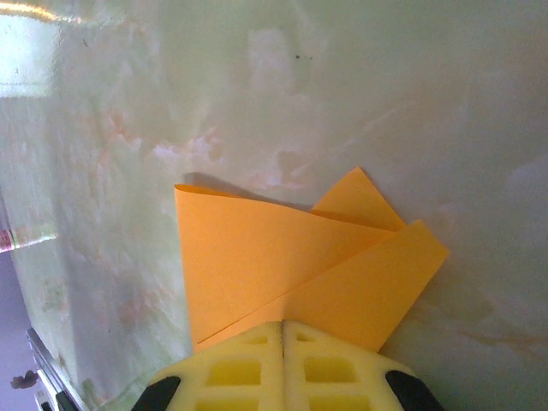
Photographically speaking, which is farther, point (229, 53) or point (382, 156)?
point (229, 53)

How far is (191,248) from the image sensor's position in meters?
0.116

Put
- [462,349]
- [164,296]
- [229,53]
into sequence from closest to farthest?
[462,349] < [229,53] < [164,296]

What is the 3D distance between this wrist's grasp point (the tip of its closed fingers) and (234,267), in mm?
25

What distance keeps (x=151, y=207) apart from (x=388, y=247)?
101 millimetres

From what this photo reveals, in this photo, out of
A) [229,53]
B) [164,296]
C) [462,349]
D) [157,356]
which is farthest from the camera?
[157,356]

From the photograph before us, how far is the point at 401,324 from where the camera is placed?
6.9cm

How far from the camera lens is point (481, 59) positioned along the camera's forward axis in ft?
0.163

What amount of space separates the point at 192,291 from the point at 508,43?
11.3cm

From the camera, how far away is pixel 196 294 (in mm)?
121

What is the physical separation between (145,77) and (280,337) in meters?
0.098

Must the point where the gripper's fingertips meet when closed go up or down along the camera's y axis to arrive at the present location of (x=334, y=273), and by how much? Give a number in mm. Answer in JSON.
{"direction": "up", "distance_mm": 21}

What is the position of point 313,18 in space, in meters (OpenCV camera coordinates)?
(0.008, -0.038, 0.067)

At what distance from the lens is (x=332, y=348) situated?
73 mm

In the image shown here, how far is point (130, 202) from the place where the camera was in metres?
0.150

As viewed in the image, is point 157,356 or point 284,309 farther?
point 157,356

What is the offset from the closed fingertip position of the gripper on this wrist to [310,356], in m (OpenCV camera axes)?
(0.005, -0.005, -0.023)

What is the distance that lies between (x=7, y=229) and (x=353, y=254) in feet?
1.793

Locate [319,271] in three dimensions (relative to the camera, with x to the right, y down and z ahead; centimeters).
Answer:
(1.0, 1.6, 7.9)

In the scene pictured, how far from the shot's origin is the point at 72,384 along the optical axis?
0.382m

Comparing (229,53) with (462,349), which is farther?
(229,53)

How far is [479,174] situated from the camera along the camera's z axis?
0.053 m

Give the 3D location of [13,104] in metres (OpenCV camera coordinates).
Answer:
(-0.214, -0.082, 0.268)

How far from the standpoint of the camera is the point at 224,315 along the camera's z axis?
0.365 feet

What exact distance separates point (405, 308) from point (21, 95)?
29.5 cm

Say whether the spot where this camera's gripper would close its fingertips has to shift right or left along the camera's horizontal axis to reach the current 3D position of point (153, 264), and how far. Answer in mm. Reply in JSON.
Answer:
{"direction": "left", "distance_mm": 56}

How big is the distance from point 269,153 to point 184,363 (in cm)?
5.2
